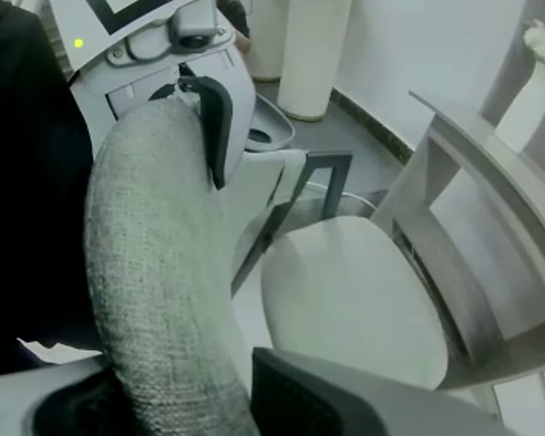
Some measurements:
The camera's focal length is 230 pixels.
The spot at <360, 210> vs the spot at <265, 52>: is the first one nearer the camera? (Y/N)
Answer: Y
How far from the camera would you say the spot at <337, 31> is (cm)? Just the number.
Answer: 98.9
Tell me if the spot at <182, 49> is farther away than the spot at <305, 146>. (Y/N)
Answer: N
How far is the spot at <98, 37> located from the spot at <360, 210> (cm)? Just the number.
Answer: 104.9
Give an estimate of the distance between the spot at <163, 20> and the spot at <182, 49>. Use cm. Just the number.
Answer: 2.1
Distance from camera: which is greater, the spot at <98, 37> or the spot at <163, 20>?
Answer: spot at <163, 20>
